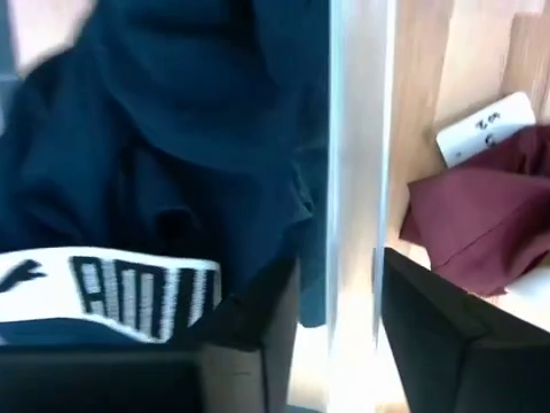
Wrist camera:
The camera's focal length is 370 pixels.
<question>Tell me which way the maroon cloth at (517, 207) should move sideways to be centred in the frame.</question>
<answer>left</answer>
<question>Is a 10 cm forward movement of the gripper going to overshoot the maroon cloth at (517, 207) with the fingertips? Write 1 for yes and 0 for no.</question>
<answer>1</answer>
